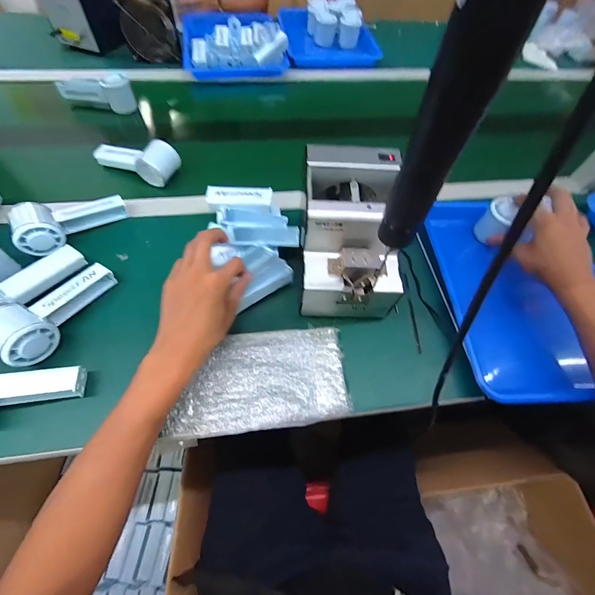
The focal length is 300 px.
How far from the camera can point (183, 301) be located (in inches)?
12.77

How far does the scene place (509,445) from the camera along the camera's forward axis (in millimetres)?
747

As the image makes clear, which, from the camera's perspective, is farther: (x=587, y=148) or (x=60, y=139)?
(x=60, y=139)

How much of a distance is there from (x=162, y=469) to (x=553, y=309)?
2.913ft

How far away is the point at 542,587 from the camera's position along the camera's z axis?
715mm

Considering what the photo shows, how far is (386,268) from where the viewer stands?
1.271 ft

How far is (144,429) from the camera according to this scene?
29.7 centimetres

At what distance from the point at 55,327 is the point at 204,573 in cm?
40.8

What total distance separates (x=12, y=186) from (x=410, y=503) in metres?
1.370

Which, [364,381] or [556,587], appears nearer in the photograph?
[364,381]

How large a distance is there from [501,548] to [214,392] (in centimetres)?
88.3

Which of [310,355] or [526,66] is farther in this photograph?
[526,66]

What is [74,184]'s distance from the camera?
3.396 ft

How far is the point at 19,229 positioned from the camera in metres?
0.424

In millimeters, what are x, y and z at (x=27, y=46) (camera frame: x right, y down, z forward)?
(-800, -742, 890)

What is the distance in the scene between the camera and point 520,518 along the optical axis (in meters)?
0.803

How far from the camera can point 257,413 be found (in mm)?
358

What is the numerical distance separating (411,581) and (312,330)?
35.9 centimetres

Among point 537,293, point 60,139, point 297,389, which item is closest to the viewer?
point 297,389

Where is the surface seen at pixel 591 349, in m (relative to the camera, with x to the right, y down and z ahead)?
(0.345, 0.061, 0.355)

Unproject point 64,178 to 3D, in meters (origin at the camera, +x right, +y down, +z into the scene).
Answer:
(-0.784, -0.400, 1.014)

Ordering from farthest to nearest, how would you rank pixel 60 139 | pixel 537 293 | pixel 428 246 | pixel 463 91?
pixel 60 139 > pixel 428 246 > pixel 537 293 > pixel 463 91

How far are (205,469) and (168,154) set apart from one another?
60.8 centimetres
